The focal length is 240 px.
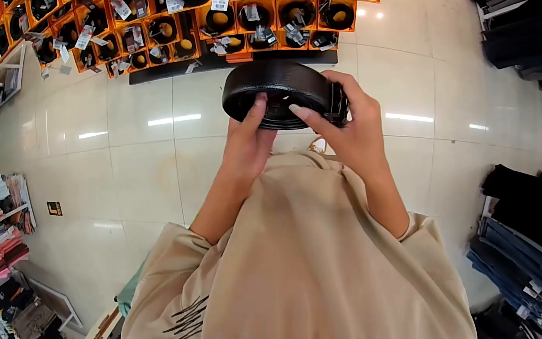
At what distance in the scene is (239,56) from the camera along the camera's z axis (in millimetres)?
1227

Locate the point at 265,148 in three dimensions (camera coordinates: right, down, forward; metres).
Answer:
(-0.008, -0.030, 0.344)

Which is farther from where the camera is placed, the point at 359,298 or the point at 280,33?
the point at 280,33

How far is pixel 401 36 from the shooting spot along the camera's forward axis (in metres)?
1.277

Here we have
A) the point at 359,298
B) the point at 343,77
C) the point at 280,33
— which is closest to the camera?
the point at 359,298

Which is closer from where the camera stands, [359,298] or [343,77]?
[359,298]

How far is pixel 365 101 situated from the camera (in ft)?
0.768

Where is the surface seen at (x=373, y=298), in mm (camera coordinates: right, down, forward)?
(108, 137, 211)

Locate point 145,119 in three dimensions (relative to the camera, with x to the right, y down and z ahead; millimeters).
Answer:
(-865, -354, 1457)

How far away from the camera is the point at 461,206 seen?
1543 mm

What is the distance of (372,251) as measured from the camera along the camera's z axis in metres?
0.292

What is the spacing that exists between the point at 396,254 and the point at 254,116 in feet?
0.882

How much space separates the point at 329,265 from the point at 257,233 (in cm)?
10.2

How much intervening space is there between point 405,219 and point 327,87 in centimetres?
26.4

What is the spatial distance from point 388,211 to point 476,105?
187.4 centimetres

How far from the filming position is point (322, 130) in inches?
10.39

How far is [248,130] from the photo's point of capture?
0.296 meters

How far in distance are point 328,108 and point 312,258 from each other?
6.78 inches

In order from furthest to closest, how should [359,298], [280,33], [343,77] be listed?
[280,33] → [343,77] → [359,298]

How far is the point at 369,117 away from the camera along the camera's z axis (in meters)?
0.237

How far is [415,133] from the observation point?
1.396 meters

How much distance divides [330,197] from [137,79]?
5.037 feet
